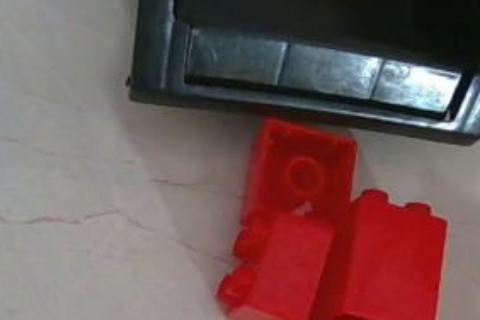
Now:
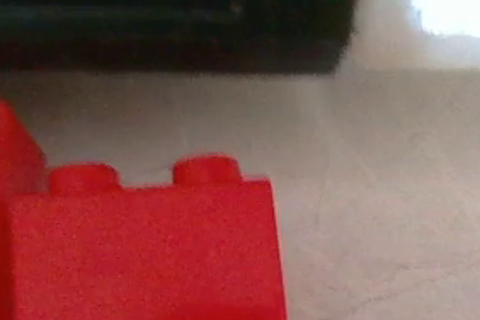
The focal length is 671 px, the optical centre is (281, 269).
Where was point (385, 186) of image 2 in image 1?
[458, 186]
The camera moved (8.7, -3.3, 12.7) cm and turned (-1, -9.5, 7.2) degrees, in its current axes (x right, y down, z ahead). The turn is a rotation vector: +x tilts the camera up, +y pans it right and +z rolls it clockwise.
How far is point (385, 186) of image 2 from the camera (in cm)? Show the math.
Match in image 1: (458, 186)
Lens distortion: small
With the camera's turn undone = (458, 186) rotated by (1, 9.5, -7.2) degrees = (570, 139)
Disparity in x = 570 - 385 = 185 px
Pixels from centre = 570 - 281 = 289 px
Depth = (focal length * move right - pixels from centre * move ahead) / disparity = (671 * 8.7 - 289 * 12.7) / 185 = (5837.7 - 3670.3) / 185 = 2167.4 / 185 = 11.7 cm
